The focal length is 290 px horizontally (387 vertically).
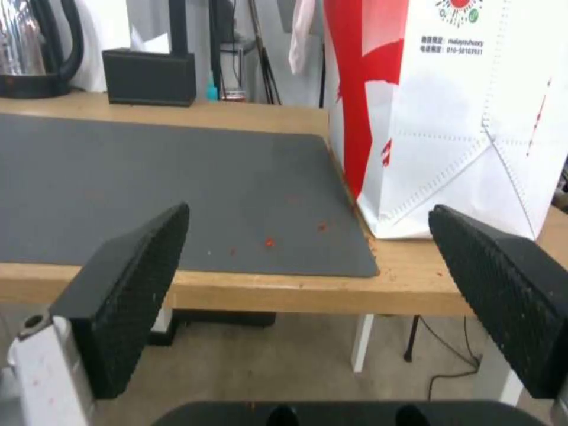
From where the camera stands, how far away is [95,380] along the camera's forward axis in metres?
0.069

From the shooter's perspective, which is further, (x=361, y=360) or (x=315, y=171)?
(x=361, y=360)

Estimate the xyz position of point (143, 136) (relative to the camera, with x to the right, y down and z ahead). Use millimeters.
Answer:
(-273, -109, 555)

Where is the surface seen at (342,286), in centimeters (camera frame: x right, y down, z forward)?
(5.4, 5.1, 26.2)

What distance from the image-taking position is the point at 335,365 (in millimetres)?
1246

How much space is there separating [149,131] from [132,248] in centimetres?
56.6

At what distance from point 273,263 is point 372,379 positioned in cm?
112.7

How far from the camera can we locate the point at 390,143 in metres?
0.297

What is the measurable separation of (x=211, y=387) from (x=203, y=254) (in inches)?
38.93

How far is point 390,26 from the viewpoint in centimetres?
27.5

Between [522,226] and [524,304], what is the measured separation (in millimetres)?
319

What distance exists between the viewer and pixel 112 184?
0.389m

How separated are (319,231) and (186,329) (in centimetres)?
116.8

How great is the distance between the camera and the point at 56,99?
734mm

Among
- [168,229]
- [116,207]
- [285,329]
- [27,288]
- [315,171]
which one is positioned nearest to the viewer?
[168,229]

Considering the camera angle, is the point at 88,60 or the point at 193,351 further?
the point at 193,351

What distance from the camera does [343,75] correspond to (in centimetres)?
34.8

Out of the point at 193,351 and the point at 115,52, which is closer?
the point at 115,52

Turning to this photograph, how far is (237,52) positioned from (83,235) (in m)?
1.669

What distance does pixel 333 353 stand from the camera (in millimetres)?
1291

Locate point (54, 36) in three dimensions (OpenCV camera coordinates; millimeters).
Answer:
(-591, -339, 731)

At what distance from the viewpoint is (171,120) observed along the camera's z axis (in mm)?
665

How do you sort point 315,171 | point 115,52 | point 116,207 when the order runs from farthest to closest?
point 115,52 → point 315,171 → point 116,207
